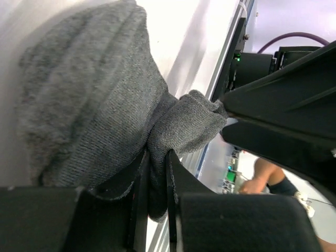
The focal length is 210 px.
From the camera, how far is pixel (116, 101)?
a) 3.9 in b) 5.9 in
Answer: a
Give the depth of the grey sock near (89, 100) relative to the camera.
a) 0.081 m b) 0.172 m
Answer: a
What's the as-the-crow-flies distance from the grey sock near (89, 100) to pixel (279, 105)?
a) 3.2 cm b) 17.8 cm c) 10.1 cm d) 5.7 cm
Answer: c
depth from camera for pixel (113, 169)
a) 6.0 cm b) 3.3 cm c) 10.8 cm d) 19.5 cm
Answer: c
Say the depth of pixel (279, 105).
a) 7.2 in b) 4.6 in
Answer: b
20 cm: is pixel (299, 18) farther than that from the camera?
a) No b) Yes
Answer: b
